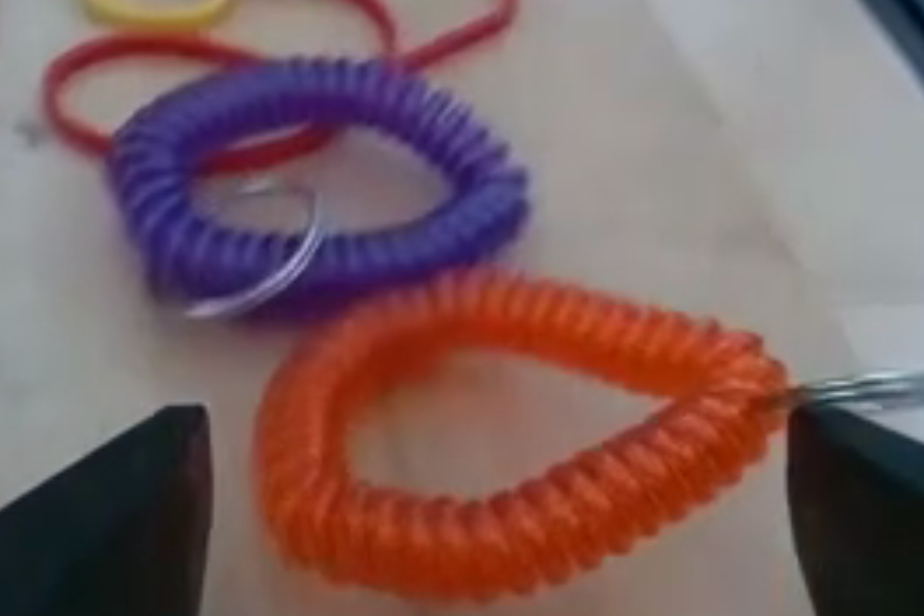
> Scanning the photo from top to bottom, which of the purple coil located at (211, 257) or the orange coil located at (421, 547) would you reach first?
the purple coil
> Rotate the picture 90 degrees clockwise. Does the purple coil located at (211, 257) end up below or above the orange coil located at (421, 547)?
above
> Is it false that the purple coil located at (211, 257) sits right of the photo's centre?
yes
